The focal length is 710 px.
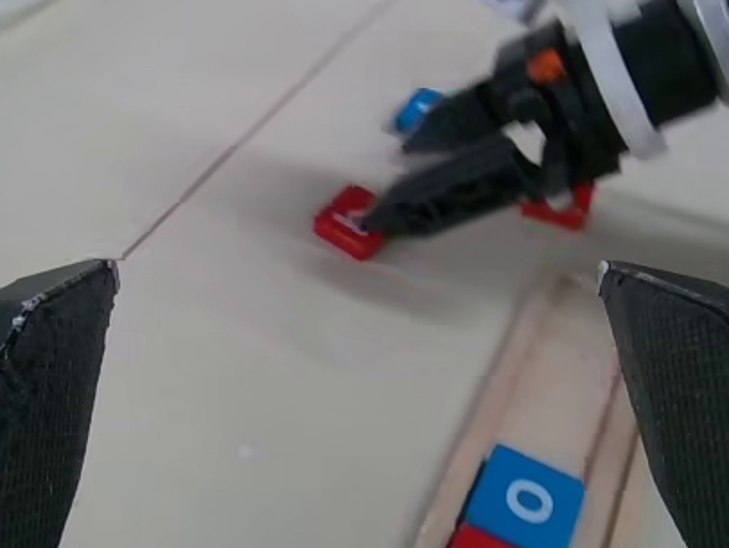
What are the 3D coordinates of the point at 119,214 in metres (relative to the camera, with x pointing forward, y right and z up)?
(0.314, -0.112, 0.027)

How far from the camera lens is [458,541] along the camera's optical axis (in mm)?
222

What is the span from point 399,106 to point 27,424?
33.6cm

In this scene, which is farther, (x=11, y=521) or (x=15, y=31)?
(x=15, y=31)

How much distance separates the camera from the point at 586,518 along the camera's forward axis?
234 millimetres

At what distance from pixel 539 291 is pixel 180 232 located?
0.155m

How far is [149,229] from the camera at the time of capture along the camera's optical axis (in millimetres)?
309

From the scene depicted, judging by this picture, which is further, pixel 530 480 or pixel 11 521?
pixel 530 480

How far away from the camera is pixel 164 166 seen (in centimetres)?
33.8

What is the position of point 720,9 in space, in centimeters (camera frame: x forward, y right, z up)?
(22.7, 11.1, 8.3)

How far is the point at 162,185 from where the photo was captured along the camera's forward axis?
0.328 m

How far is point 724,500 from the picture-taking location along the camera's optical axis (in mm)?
79

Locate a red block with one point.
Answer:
(566, 216)

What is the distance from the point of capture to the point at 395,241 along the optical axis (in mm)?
318

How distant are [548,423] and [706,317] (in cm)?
18.4

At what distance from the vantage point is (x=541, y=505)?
23.3 cm

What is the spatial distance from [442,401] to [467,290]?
0.055 metres

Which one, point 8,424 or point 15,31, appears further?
point 15,31
